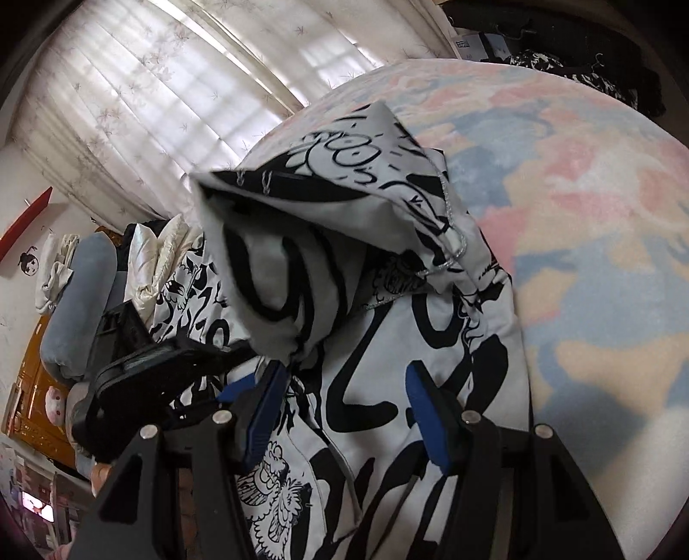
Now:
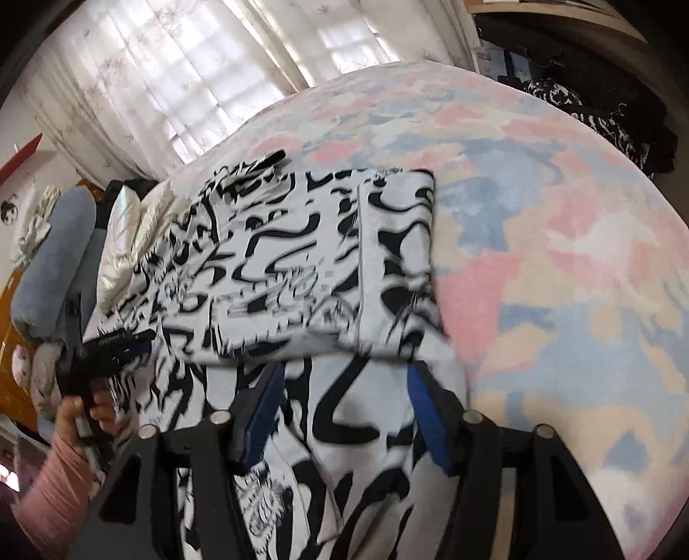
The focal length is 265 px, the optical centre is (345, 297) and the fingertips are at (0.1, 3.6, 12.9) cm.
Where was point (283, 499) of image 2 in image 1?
[300, 497]
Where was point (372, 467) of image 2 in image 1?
[393, 449]
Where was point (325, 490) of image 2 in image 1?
[344, 481]
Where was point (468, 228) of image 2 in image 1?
[468, 195]
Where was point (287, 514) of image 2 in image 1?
[304, 512]
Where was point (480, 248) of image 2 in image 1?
[483, 209]
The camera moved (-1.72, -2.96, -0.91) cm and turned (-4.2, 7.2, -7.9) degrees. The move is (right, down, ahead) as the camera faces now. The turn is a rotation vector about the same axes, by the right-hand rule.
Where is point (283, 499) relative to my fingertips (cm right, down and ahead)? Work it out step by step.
Match in image 1: (300, 497)
Lens distortion: noticeable, but triangulation still works here
Without the rotation = (300, 497) rotated by (4.2, -7.2, 7.9) degrees = (242, 464)
Disparity in x = 242 - 283 = -41 px
Pixels from centre = 242 - 345 = -103 px
Depth = (focal length * move right - pixels from centre * move ahead) / disparity = (265 * (-1.72) - (-103) * (-0.91)) / (-41) = (-455.8 - 93.73) / (-41) = -549.53 / (-41) = 13.4 cm
Right of the camera ~ -4.1 cm
Down from the camera ~ 13.4 cm
Offset = (right, down, depth) - fingertips = (-4.1, 13.4, 13.4) - (0.1, 3.6, 12.9) = (-4.2, 9.8, 0.5) cm
Is that point where the fingertips would close? no
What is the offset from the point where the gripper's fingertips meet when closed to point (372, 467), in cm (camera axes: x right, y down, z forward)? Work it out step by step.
Match in image 1: (393, 449)
Lens distortion: too large to triangulate
Estimated depth ~ 13.9 cm
Right of the camera ~ 1.7 cm
Down from the camera ~ 10.5 cm
Offset = (right, down, depth) - fingertips = (1.7, 10.5, 13.9) - (0.1, 3.6, 12.9) = (1.6, 6.9, 1.0) cm
Is that point where the fingertips would close? no
